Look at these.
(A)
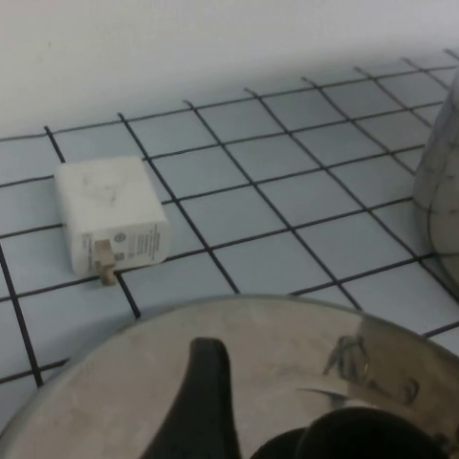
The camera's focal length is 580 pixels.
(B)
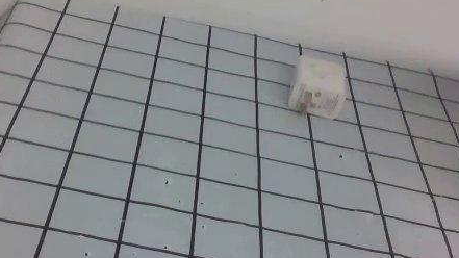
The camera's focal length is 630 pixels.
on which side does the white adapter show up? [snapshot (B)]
right
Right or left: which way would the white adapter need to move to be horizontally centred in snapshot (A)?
right
